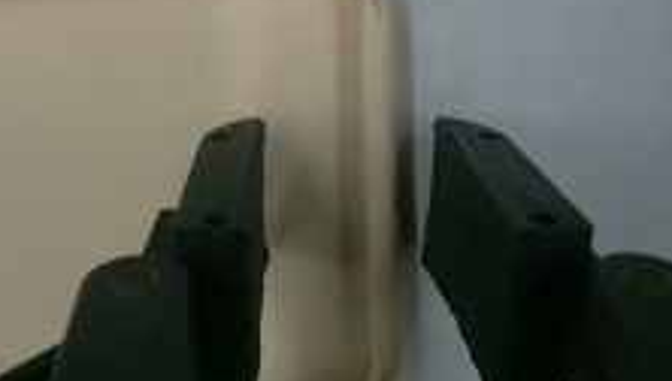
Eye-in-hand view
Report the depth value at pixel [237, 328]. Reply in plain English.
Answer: The z-distance from the camera to pixel [237, 328] is 2.8 inches.
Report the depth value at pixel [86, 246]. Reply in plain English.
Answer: The z-distance from the camera to pixel [86, 246] is 4.6 inches.
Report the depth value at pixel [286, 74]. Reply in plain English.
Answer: The z-distance from the camera to pixel [286, 74] is 4.3 inches.
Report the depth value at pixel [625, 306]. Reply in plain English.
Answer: The z-distance from the camera to pixel [625, 306] is 2.5 inches.
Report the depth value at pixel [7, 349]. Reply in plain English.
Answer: The z-distance from the camera to pixel [7, 349] is 4.7 inches.
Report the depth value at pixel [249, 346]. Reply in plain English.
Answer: The z-distance from the camera to pixel [249, 346] is 2.9 inches.
